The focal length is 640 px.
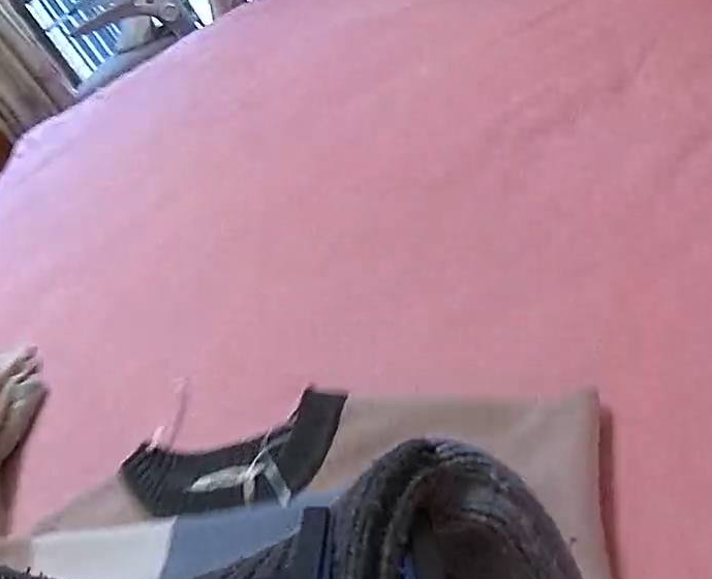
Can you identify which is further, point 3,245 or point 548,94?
point 3,245

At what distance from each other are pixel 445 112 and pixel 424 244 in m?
0.194

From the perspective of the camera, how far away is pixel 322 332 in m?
0.448

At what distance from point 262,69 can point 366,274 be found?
0.579 metres

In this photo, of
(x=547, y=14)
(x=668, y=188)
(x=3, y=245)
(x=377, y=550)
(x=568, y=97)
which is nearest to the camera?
(x=377, y=550)

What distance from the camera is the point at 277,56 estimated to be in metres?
0.942

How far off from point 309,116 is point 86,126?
71.0cm

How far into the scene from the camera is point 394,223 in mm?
503

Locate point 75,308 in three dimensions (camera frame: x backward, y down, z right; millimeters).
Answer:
(-651, 15, -310)

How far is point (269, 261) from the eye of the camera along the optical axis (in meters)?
0.541

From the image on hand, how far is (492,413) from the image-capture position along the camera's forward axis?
0.331m

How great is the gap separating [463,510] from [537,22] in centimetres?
68.2

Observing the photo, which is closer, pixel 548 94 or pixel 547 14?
pixel 548 94

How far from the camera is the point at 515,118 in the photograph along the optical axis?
543mm

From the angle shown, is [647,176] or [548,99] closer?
[647,176]

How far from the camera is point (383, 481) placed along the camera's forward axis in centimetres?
11.4

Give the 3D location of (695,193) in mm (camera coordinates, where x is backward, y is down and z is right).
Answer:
(-390, -72, 234)

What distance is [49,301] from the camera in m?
0.698

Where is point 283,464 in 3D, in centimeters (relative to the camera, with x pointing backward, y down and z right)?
(-36.4, 10.4, -4.3)

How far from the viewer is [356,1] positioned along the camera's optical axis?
99.0 centimetres

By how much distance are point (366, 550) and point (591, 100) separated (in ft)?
1.681

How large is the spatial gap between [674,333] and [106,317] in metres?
0.514

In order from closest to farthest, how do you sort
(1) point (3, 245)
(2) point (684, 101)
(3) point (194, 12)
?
(2) point (684, 101), (1) point (3, 245), (3) point (194, 12)
